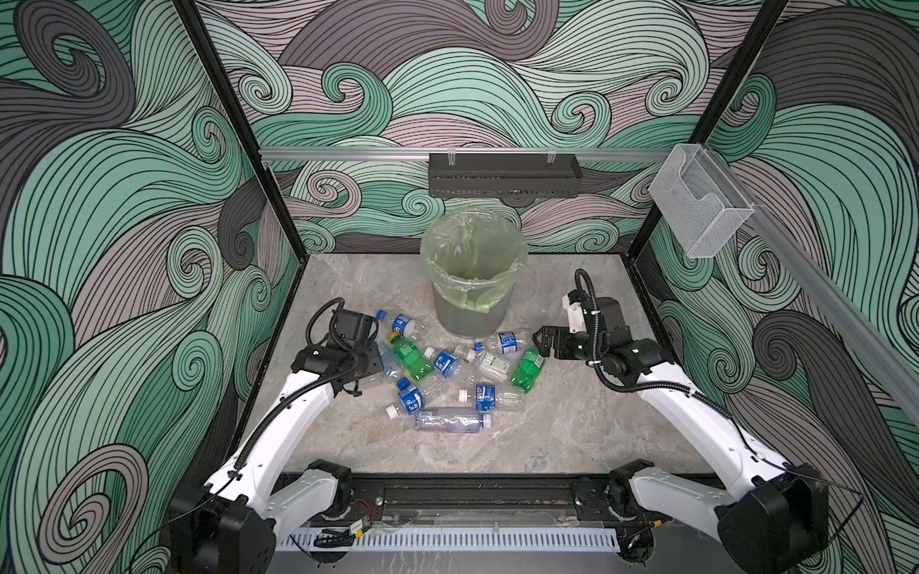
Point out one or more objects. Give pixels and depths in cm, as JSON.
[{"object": "white slotted cable duct", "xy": [409, 538], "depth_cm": 71.1}, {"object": "black base rail", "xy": [390, 499], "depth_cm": 76.4}]
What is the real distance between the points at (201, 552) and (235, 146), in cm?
87.9
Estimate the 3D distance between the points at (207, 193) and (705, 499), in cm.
109.9
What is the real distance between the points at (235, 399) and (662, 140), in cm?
133.9
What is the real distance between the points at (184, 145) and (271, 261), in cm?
41.5
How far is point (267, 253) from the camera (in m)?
1.061
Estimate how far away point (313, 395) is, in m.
0.498
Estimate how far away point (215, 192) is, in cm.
83.5
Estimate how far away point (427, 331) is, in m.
1.034
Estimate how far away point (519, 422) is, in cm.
86.0
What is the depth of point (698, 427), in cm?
46.0
